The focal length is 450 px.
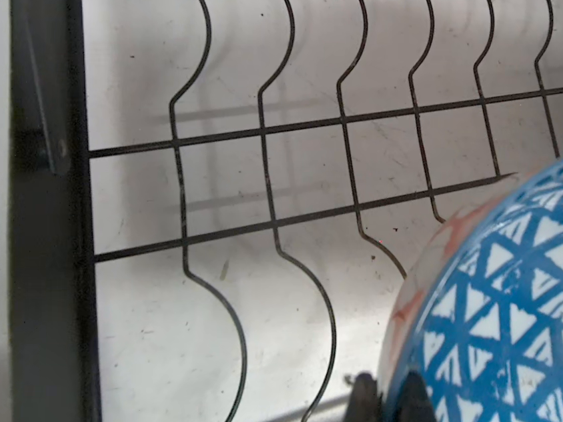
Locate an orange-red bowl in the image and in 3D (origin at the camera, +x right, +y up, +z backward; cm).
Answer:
(415, 293), at (2.8, -1.6, -9.3)

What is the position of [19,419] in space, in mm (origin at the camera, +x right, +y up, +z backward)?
(-66, -50, -149)

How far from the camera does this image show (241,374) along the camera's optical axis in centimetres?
20.8

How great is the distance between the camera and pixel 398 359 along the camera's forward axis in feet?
0.279

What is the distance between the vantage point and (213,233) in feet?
0.682

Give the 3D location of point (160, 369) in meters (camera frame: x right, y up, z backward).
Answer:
(-0.045, -0.057, -0.209)

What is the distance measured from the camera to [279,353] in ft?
0.682

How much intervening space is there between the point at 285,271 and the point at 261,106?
6.9 centimetres

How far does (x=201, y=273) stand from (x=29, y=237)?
7.0cm

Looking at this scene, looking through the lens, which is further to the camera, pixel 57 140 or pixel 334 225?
pixel 334 225

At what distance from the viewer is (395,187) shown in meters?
0.205

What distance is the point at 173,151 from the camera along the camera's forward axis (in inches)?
8.26

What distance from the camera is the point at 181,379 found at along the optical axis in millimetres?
209

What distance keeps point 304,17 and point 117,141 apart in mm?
98

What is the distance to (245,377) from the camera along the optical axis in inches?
8.19

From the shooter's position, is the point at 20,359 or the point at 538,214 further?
the point at 20,359

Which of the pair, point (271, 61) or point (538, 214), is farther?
point (271, 61)

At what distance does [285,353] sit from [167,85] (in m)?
0.121
